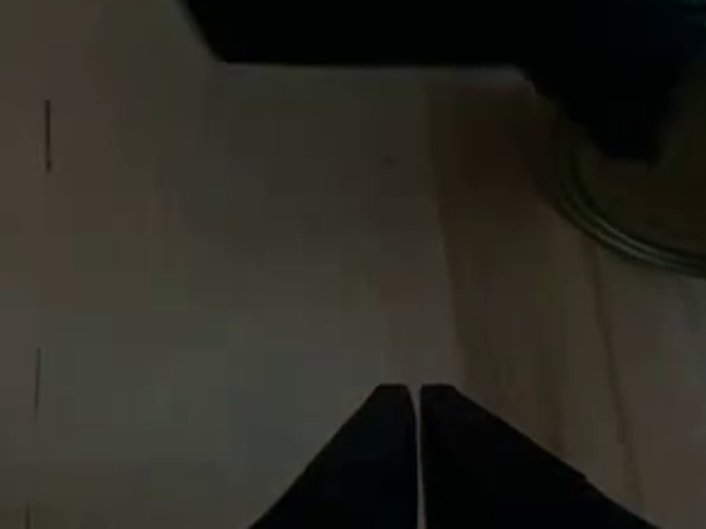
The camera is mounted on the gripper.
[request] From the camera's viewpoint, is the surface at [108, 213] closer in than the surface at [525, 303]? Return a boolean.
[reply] True
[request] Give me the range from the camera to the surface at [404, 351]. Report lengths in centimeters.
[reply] 17.2 cm
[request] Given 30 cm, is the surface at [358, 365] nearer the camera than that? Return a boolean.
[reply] True
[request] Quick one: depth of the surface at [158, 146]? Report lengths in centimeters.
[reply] 15.7 cm
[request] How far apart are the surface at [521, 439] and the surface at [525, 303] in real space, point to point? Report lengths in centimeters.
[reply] 11.3 cm
